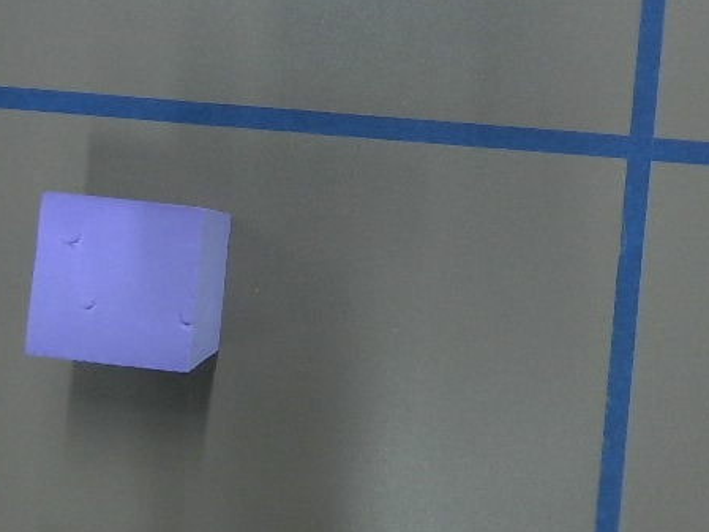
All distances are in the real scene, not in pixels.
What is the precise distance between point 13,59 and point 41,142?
40mm

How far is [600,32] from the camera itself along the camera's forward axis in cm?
31.7

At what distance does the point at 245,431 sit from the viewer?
32.2 cm

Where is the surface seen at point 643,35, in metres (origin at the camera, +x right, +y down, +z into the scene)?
(0.124, -0.100, 0.317)

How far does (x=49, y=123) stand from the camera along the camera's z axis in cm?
31.8

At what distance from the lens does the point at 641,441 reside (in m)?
0.323

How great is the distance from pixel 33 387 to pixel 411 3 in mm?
239

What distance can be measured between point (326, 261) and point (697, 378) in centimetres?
16.6

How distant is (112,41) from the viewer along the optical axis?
0.317 m

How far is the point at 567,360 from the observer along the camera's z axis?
322 millimetres

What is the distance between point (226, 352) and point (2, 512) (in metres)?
0.124

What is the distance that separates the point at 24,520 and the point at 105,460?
0.150 ft

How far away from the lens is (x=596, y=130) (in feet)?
1.046

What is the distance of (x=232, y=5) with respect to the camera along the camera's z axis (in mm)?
316

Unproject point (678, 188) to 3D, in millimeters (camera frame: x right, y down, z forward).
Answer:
(139, -33, 320)

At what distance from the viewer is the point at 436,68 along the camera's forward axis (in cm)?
31.8

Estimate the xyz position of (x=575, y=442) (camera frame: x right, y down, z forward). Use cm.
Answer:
(9.5, 7.6, 32.3)

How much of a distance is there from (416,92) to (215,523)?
0.686 ft
